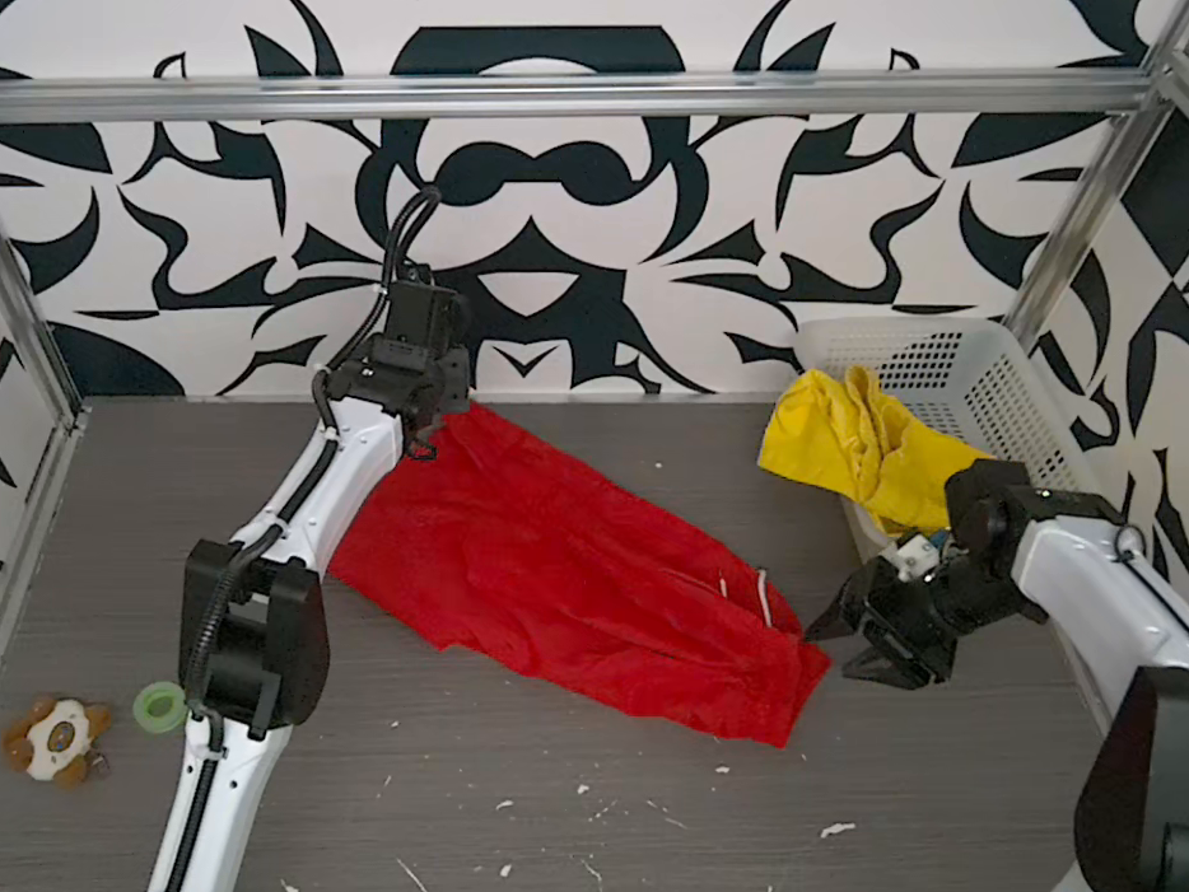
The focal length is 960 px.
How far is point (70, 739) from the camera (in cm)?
91.3
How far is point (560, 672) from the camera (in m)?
0.97
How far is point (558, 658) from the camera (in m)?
0.98
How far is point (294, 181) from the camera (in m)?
1.05
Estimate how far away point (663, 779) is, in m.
0.92
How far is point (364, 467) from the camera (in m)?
0.75
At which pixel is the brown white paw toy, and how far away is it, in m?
(60, 738), 0.912 m
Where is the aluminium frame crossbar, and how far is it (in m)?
(1128, 96), 0.960 m
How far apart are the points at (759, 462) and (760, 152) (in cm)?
34.5
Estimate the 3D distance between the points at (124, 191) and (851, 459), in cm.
83.7
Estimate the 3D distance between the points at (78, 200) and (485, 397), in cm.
54.2
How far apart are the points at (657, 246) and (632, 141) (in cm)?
13.9
